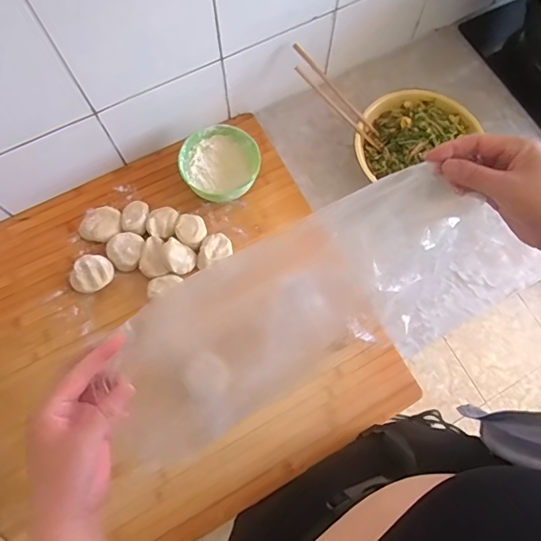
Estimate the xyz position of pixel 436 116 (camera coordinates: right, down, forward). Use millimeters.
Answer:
(290, -270, 777)

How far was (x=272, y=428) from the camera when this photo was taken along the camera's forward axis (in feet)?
2.18

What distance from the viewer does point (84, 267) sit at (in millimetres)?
696

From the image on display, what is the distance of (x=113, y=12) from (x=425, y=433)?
0.65 m

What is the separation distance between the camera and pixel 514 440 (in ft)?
1.46

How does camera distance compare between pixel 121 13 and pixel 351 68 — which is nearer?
pixel 121 13

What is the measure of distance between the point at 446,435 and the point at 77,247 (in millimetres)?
597

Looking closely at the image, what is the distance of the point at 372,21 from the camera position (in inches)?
31.52

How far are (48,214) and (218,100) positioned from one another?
34.6 cm

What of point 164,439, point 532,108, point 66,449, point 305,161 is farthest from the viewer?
point 532,108

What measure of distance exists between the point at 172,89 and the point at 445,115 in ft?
1.55

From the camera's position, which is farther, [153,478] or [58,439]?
[153,478]

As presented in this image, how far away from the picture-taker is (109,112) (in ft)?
2.38

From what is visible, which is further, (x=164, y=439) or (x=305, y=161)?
(x=305, y=161)

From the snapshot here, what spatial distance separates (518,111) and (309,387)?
659mm

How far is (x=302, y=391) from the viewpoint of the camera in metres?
0.68

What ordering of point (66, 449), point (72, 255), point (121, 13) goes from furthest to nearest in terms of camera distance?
point (72, 255), point (121, 13), point (66, 449)

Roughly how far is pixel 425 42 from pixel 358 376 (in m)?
0.68

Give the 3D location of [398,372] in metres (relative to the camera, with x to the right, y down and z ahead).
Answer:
(0.194, 0.154, 0.688)

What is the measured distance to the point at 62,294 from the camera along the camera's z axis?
0.71 meters

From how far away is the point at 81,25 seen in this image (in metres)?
0.58

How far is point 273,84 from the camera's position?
2.489ft

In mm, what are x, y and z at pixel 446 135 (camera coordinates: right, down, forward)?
(296, -228, 748)
